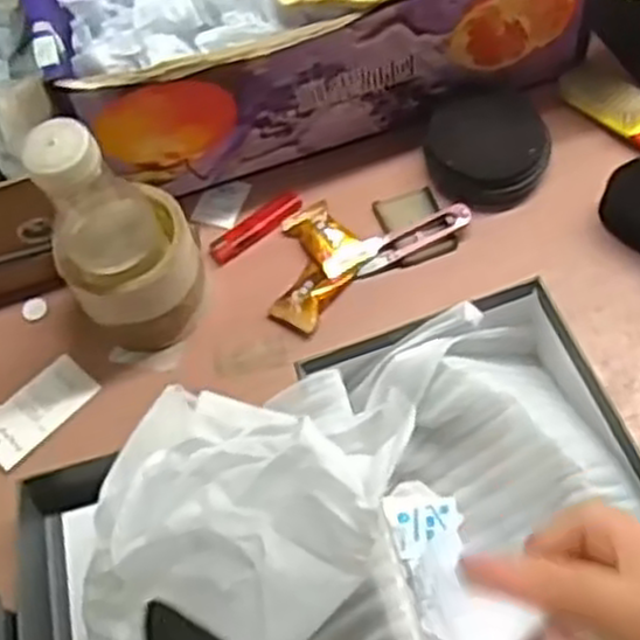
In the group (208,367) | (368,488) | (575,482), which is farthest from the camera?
(208,367)

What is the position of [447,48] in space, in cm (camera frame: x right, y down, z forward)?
(9.4, -20.1, 64.9)

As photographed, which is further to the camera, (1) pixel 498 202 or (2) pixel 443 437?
(1) pixel 498 202

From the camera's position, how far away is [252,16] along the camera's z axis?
1.968ft

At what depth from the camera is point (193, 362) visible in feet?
2.098

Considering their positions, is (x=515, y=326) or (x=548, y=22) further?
(x=548, y=22)

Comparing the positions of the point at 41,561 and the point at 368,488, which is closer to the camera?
the point at 368,488

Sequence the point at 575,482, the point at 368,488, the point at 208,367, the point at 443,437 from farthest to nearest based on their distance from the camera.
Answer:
1. the point at 208,367
2. the point at 443,437
3. the point at 575,482
4. the point at 368,488

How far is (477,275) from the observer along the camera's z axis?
642 mm

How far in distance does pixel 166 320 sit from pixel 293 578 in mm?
238

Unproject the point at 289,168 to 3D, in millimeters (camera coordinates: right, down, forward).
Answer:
(-25, -121, 714)

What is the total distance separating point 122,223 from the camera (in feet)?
1.882

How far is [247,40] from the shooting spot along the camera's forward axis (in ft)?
1.957

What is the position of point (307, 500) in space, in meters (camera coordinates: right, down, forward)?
(-0.006, 0.086, 0.440)

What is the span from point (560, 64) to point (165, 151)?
12.38 inches

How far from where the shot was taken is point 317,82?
634 millimetres

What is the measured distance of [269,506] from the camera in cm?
45.5

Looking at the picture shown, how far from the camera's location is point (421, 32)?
2.029 ft

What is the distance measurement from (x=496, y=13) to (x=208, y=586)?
1.414 ft

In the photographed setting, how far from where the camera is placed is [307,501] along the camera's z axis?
1.443 ft

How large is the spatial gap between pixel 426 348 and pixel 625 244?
20.9cm

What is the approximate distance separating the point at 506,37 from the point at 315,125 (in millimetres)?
157

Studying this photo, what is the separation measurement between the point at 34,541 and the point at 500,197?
1.297 feet
